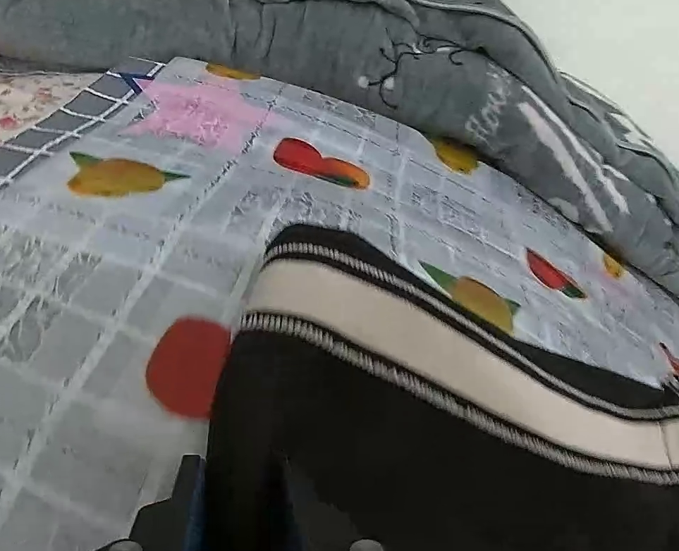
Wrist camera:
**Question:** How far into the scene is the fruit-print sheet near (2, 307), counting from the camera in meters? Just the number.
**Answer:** 0.141

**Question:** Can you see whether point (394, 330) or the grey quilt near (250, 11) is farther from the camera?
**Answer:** grey quilt near (250, 11)

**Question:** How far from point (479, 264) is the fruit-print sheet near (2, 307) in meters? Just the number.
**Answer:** 0.309

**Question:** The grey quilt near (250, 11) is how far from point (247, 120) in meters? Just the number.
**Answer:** 0.171

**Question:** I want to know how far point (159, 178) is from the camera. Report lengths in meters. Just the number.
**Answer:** 0.255

